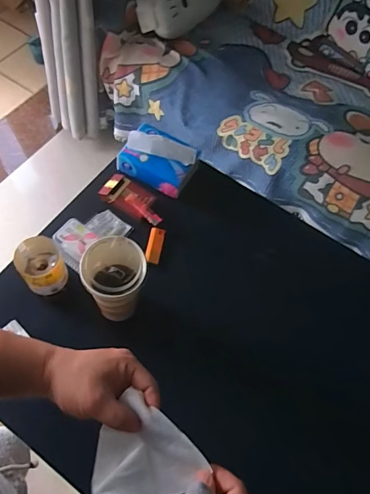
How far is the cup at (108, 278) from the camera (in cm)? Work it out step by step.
Edge pixels: (113, 235), (113, 321)
Real size ≈ 12.8 cm
Apparent size = 321 − 235 = 86 px
Focal length ≈ 380 px
Depth = focal length × real size / apparent size = 380 × 12.8 / 86 = 56.6 cm
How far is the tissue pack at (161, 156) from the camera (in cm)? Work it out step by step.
Edge pixels: (125, 143), (186, 174)
Real size ≈ 13.4 cm
Apparent size = √((186 − 125)² + (174 − 143)²) = 68 px
Depth = focal length × real size / apparent size = 380 × 13.4 / 68 = 74.9 cm
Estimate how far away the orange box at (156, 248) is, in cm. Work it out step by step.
Edge pixels: (159, 227), (150, 264)
Real size ≈ 6.9 cm
Apparent size = √((159 − 150)² + (264 − 227)²) = 38 px
Depth = focal length × real size / apparent size = 380 × 6.9 / 38 = 69.0 cm
